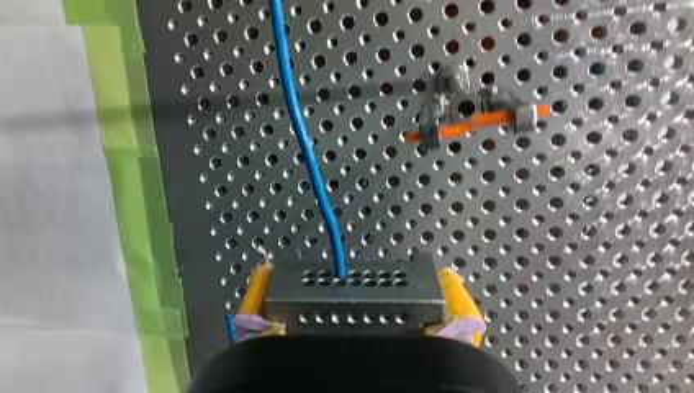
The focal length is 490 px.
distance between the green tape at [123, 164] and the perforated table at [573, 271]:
32 centimeters
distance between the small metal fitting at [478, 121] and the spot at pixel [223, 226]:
25 centimeters
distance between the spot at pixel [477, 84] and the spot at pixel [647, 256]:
15 centimeters
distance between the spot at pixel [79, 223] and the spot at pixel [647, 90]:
39 centimeters
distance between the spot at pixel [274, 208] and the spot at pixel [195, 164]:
6 centimeters
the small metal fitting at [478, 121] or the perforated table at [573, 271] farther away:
the perforated table
